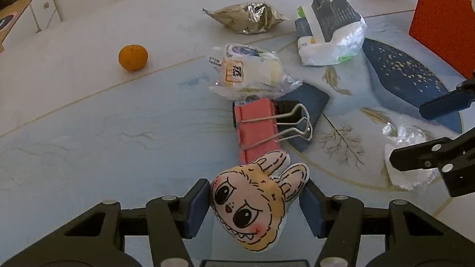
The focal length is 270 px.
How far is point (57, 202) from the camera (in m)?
0.192
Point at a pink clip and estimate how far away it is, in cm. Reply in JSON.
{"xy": [257, 129], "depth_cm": 21.5}
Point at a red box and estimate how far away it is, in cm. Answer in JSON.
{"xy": [464, 31], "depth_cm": 28.3}
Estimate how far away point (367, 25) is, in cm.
39.3
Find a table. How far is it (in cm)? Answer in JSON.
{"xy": [94, 132], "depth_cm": 24.8}
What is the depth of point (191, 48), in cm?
34.3
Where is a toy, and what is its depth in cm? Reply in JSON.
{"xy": [259, 207], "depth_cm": 12.7}
